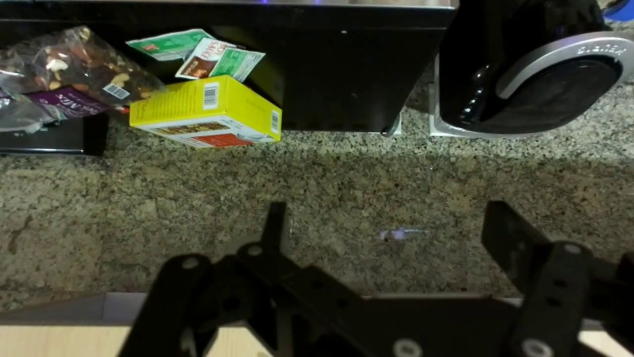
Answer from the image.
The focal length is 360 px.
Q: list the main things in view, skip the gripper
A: bag of nuts, box, small packets, black appliance, granite counter
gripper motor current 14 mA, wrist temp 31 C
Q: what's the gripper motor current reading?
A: 14 mA
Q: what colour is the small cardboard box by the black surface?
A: The box is mostly yellow.
Q: how far between the spot near <367, 183> and point <333, 328>
A: 69 cm
Q: So how far away from us is point <137, 153> in this picture?
A: 78 cm
Q: Need depth of the spot near <367, 183> from the camera.
A: 76 cm
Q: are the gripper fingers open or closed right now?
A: open
